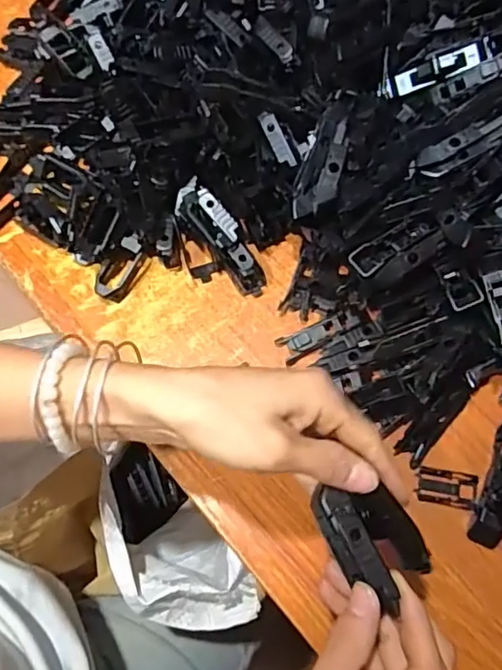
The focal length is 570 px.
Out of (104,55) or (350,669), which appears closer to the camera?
(350,669)

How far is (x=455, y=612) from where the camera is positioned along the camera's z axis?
0.344m

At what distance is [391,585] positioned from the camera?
0.261 metres

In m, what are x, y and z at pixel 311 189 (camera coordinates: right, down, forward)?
(0.042, -0.100, 0.391)

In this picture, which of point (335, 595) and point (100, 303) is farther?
point (100, 303)

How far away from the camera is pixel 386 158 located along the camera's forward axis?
37.6 centimetres

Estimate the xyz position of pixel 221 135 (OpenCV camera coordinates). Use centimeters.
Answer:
(-2.1, -14.0, 40.1)

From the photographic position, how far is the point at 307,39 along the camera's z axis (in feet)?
1.448

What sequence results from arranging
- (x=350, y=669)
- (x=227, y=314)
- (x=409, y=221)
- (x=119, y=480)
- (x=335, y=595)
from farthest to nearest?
(x=119, y=480) > (x=227, y=314) > (x=409, y=221) > (x=335, y=595) > (x=350, y=669)

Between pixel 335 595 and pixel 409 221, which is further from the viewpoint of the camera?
pixel 409 221

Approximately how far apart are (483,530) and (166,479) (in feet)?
1.241

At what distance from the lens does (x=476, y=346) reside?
376 mm

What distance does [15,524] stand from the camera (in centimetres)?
39.8

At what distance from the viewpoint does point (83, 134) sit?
1.461 feet

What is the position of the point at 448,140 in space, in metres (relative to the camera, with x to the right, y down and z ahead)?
(0.132, -0.130, 0.378)

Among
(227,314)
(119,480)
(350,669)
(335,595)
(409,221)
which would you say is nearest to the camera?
(350,669)

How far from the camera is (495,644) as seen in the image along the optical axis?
33.6cm

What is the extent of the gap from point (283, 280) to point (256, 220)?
1.93 inches

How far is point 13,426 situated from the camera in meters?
0.302

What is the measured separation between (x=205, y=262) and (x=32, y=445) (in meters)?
0.214

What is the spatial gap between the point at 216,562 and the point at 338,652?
264 millimetres

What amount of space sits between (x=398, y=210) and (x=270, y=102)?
11.8 cm

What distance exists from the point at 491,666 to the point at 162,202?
1.218 ft
